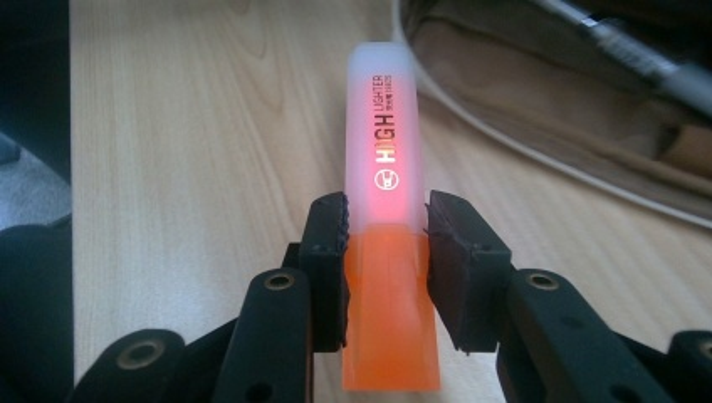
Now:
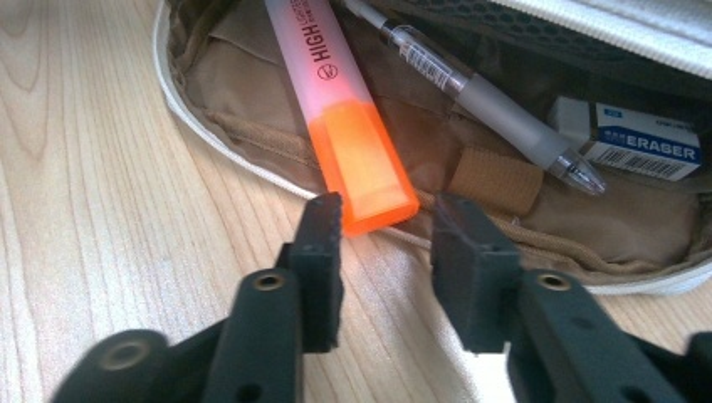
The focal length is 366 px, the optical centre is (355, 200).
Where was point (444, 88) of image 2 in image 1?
[647, 74]
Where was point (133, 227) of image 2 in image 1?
hidden
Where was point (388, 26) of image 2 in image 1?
[592, 19]
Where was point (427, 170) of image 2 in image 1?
[634, 142]
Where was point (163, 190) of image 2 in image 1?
hidden
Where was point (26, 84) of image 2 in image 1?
[257, 52]
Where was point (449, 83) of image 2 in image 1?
[655, 69]
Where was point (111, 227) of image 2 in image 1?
hidden
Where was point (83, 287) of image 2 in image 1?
hidden
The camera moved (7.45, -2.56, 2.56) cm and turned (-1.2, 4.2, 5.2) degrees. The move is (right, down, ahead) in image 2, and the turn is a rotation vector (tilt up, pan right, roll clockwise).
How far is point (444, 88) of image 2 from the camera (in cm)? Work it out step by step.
Match in image 1: (647, 74)
Lens distortion: small
With the camera's turn undone = (647, 74) rotated by (1.2, -4.2, -5.2) degrees = (595, 48)
Shift in x = 595 − 444 = 151 px
Pixels from centre = 595 − 355 = 240 px
Depth = (focal length × move right − pixels from centre × move ahead) / shift = (366 × 7.45 − 240 × 2.56) / 151 = (2726.7 − 614.4) / 151 = 2112.3 / 151 = 14.0 cm
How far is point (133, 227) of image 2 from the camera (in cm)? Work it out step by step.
Match in image 1: hidden, so can't triangulate
Depth by eye ≈ 13.2 cm
